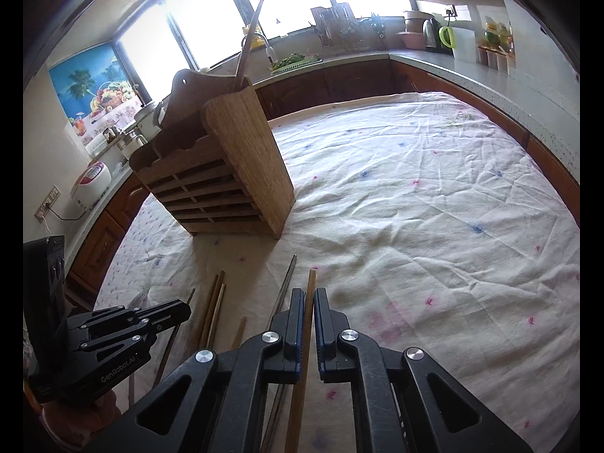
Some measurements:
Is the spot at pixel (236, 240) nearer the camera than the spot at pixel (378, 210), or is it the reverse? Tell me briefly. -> It looks like the spot at pixel (378, 210) is nearer.
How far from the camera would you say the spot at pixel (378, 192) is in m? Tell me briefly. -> The spot at pixel (378, 192) sits about 0.205 m away.
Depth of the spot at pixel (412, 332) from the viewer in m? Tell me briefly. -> Somewhere near 0.119 m.
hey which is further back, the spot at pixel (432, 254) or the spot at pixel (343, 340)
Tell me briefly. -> the spot at pixel (432, 254)
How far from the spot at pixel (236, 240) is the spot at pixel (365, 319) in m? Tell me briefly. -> Close to 0.156 m.
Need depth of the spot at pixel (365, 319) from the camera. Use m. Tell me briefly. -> Depth: 0.136 m.
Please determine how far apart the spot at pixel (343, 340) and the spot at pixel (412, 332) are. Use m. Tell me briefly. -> Approximately 0.079 m.
